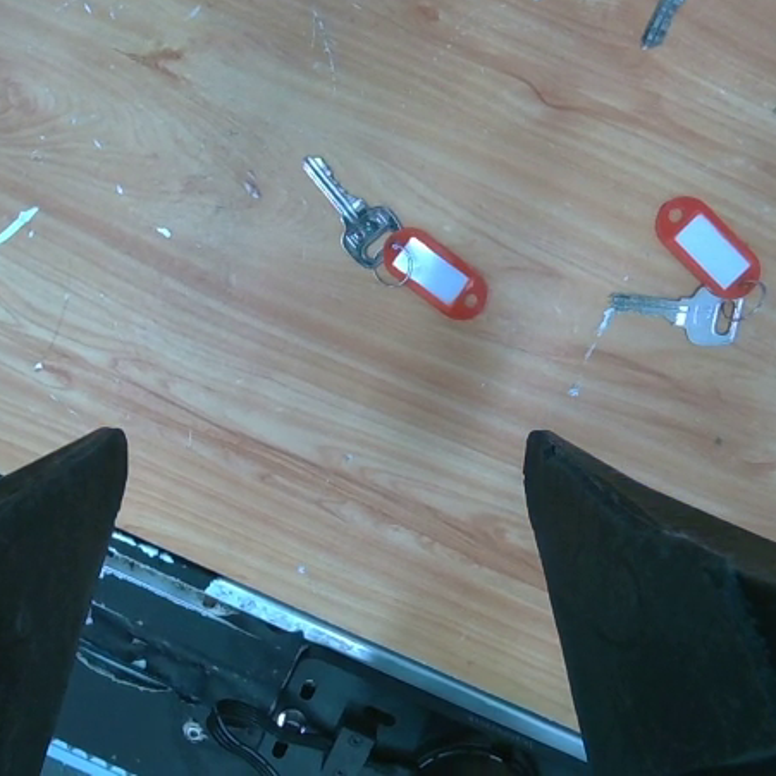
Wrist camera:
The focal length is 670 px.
So how far away from us is the red-tagged key at 697,238 in this picture (centimetres)? Tell me briefly.
Answer: Depth: 26.8 cm.
Looking at this picture, how long is the red-tagged key at 697,238 (centimetres)? Tell me briefly.
Answer: My estimate is 4.9 cm.
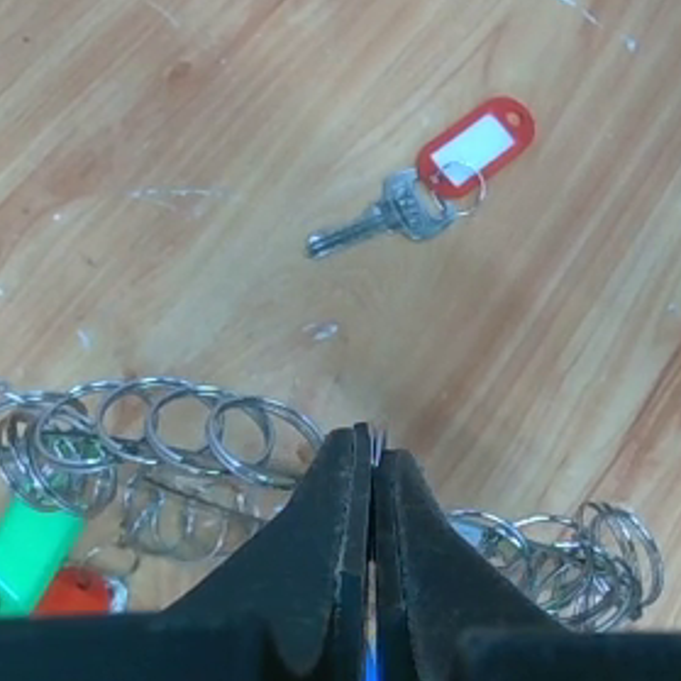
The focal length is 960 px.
So how far away from us is the red-tagged key at 494,135 in this picture (centimetres)? Tell me briefly.
Answer: Depth: 33.1 cm.
